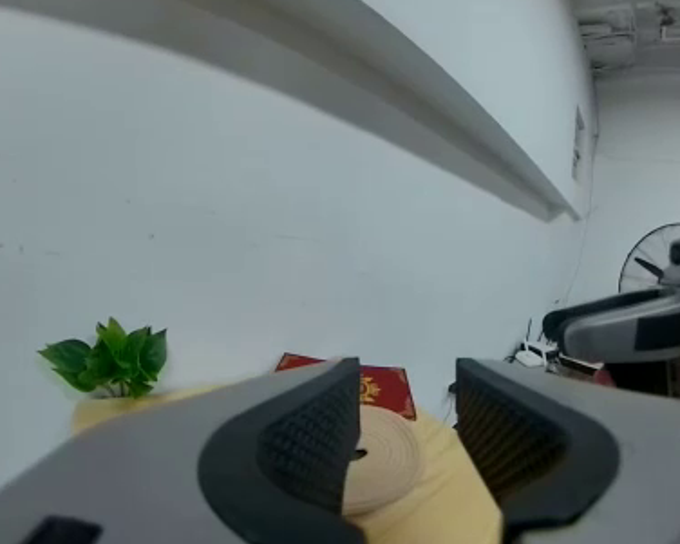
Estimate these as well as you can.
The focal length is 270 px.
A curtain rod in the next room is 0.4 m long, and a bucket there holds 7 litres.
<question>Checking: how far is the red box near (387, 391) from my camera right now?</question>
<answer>It's roughly 21.5 inches from the lens.</answer>
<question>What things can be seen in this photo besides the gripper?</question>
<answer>A leafy plant, a flat red item with a gold design, a round beige disc, a yellow-covered table, a fan</answer>
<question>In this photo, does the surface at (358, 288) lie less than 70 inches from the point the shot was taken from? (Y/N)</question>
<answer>Y</answer>
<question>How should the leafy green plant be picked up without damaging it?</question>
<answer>Gently, by its base rather than its leaves</answer>
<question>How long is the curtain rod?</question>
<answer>0.4 m</answer>
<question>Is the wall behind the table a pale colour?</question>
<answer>Yes, it's whitish.</answer>
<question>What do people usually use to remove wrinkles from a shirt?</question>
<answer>An iron</answer>
